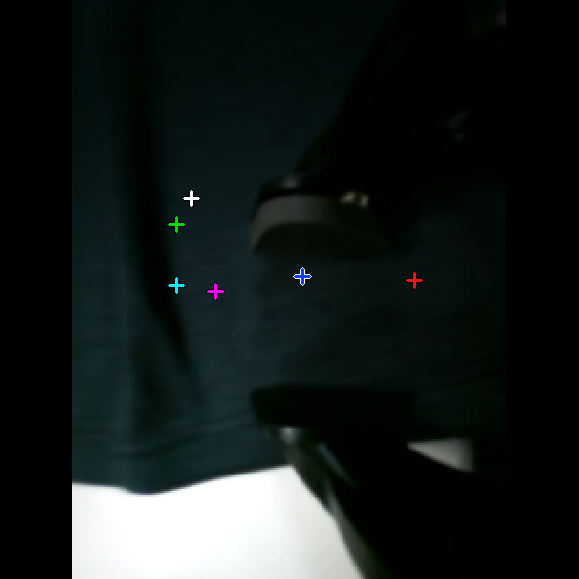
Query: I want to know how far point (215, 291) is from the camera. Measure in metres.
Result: roughly 0.120 metres
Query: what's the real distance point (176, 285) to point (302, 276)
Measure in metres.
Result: roughly 0.047 metres
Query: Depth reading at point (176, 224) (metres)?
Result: roughly 0.125 metres
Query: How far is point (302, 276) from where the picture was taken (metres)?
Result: roughly 0.113 metres
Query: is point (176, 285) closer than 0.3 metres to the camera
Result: yes
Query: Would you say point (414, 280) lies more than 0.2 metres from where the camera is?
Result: no
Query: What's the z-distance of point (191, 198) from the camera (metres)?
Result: roughly 0.126 metres
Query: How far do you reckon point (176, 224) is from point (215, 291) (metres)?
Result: roughly 0.030 metres
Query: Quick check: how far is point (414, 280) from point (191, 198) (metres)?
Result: roughly 0.085 metres
